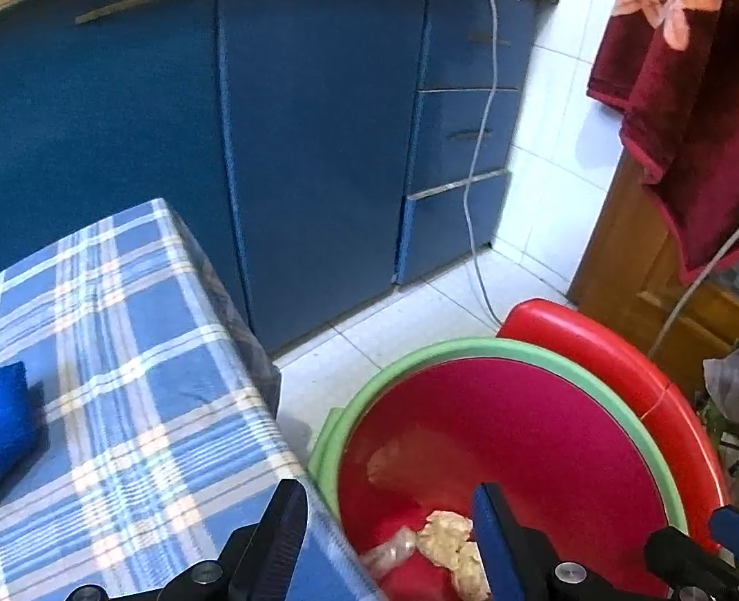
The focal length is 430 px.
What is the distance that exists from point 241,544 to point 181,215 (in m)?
0.57

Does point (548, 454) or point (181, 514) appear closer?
point (181, 514)

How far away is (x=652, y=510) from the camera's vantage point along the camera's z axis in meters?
0.22

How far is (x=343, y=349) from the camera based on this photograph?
0.94 m

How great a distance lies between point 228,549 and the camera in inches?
3.07

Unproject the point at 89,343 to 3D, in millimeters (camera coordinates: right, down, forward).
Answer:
(-157, 17, 201)

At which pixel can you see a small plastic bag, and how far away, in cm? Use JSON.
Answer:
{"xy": [390, 554], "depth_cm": 36.5}

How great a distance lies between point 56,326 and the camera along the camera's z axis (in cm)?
21.2

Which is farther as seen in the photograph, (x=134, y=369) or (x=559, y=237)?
(x=559, y=237)

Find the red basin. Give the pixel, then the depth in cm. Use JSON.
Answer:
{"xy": [542, 419], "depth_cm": 30.9}

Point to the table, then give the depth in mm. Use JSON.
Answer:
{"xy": [127, 350], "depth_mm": 198}

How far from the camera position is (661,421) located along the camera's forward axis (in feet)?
0.89

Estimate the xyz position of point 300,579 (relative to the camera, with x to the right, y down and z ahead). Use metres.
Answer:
(-0.026, 0.095, 0.123)

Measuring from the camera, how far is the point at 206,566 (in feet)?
0.23

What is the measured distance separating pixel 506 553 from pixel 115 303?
243mm

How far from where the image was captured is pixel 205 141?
20.96 inches

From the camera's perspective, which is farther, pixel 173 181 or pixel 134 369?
pixel 173 181

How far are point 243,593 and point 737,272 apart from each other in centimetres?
98.9

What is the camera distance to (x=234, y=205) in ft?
2.05

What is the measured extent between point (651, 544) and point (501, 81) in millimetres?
995
